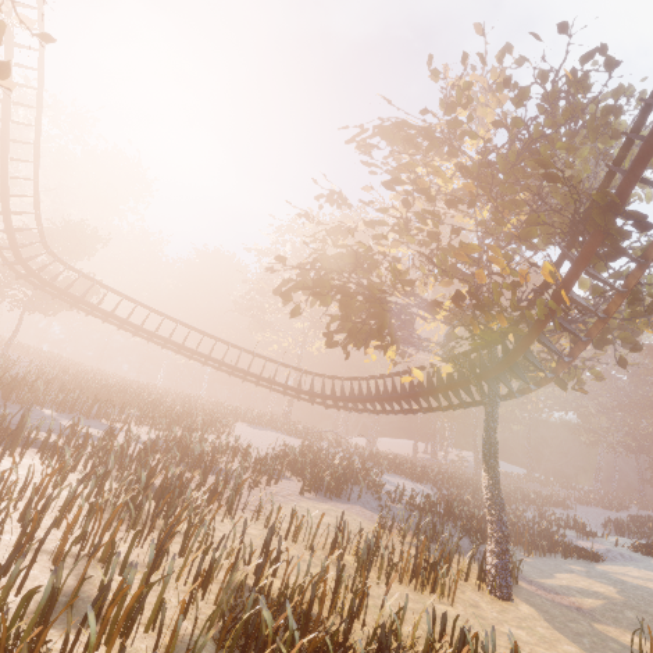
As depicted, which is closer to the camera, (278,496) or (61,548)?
(61,548)

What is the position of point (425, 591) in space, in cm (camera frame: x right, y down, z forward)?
(296, 749, 1347)

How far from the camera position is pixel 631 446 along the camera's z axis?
7215 cm

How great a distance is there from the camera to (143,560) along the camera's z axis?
1021 cm

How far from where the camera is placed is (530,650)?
447 inches

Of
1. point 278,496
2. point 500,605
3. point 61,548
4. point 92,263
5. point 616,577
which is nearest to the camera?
point 61,548

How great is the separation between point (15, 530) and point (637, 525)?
49.1 m

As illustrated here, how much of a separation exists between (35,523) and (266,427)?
35.5m

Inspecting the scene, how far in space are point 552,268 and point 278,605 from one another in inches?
407

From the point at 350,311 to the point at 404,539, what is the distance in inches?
346

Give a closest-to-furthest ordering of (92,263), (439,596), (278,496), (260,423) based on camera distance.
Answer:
(439,596)
(278,496)
(260,423)
(92,263)

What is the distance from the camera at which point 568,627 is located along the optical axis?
13.8 m

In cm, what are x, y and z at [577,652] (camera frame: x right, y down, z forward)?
(666, 844, 1206)

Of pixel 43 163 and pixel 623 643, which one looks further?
pixel 43 163

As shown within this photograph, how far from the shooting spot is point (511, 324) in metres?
14.8

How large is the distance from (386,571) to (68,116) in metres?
72.6

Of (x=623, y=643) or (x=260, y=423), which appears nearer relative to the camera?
(x=623, y=643)

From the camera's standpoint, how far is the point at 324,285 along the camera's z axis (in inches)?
587

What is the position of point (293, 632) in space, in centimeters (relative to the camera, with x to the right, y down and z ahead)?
(-44, 465, 750)

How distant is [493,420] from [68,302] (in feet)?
81.2

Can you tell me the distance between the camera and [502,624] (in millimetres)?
12571

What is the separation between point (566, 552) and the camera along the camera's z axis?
935 inches

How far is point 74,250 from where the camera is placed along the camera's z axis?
3723 cm
